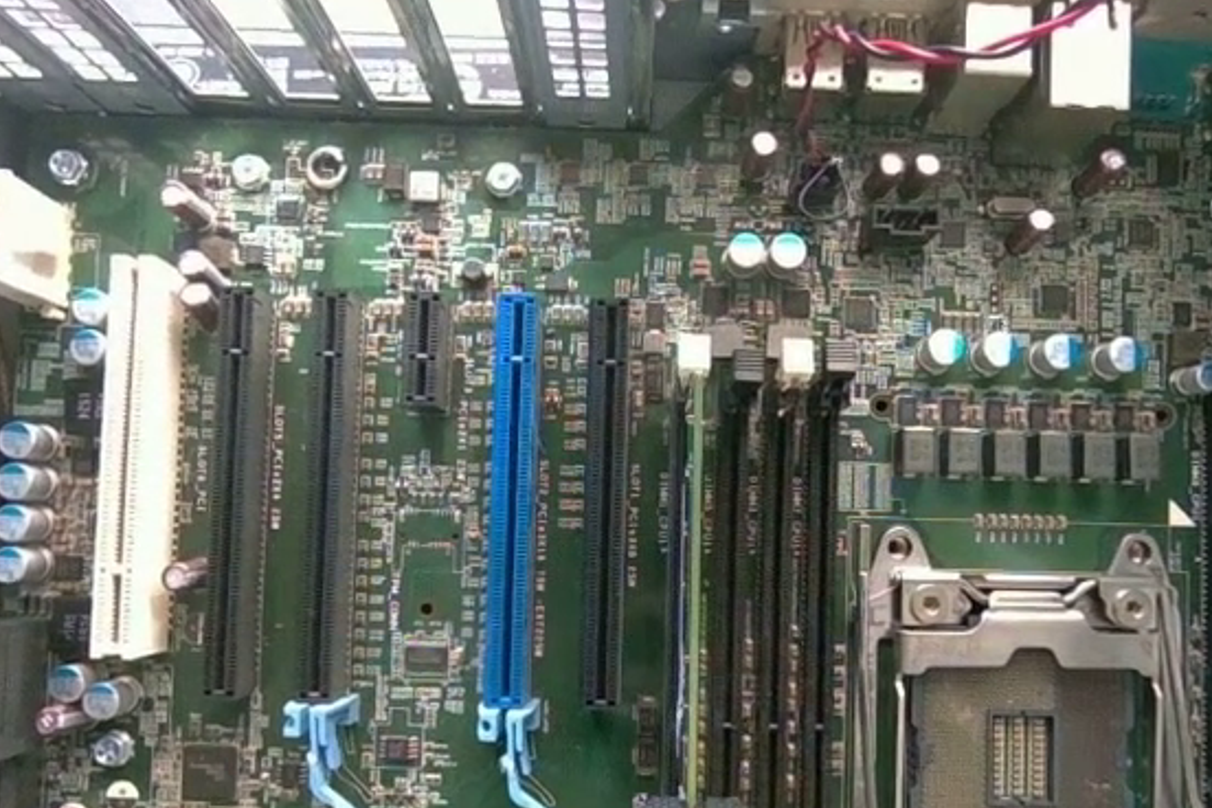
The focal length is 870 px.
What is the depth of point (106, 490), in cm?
18.3
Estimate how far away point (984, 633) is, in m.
0.193
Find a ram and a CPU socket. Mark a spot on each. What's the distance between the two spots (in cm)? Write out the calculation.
Ram: at (697, 607), depth ~ 19.3 cm
CPU socket: at (1026, 734), depth ~ 19.7 cm
Offset in the image plane ~ 8.2 cm
Depth offset = 19.7 - 19.3 = 0.4 cm
Total distance = sqrt(offset in the image plane**2 + depth offset**2) = sqrt(8.2**2 + 0.4**2) = 8.2 cm
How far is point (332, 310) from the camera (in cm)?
19.2
